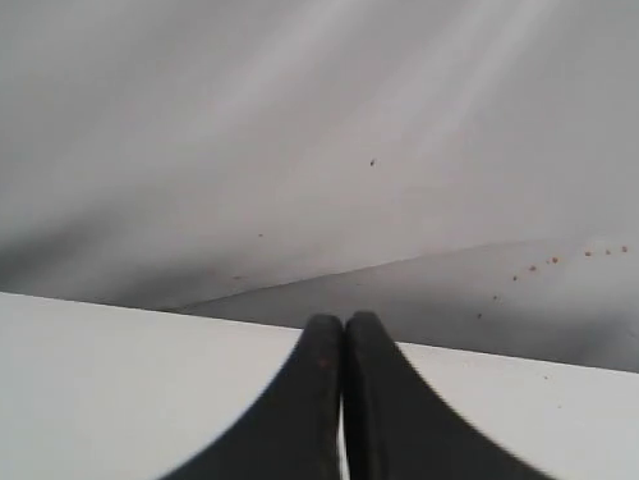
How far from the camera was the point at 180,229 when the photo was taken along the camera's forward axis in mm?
818

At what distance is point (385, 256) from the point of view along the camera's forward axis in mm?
864

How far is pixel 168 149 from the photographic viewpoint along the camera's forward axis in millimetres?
741

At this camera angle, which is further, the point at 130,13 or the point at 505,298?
the point at 505,298

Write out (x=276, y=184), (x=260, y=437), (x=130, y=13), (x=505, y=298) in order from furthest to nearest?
(x=505, y=298), (x=276, y=184), (x=130, y=13), (x=260, y=437)

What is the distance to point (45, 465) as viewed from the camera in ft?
1.734

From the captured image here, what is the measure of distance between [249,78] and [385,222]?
0.263 meters

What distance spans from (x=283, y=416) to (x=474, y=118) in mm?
701

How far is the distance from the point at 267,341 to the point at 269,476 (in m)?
0.678

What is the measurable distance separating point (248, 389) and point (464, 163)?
372 mm

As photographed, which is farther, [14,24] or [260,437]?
[14,24]

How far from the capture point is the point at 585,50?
685 millimetres

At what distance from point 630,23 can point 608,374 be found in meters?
0.426

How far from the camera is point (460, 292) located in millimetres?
913

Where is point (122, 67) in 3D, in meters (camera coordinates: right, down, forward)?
(-0.211, -0.185, 0.676)

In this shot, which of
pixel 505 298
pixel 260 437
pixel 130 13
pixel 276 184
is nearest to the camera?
pixel 260 437

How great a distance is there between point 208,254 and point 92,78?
0.270 meters

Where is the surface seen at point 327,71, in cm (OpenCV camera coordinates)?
(0.9, -18.7, 69.1)

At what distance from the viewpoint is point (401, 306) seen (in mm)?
930

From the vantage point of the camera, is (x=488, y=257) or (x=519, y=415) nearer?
(x=519, y=415)

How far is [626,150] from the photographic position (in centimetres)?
75.2

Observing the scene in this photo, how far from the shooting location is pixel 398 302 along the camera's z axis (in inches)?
36.41

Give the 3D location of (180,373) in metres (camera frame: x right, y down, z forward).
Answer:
(-0.142, 0.136, 0.659)
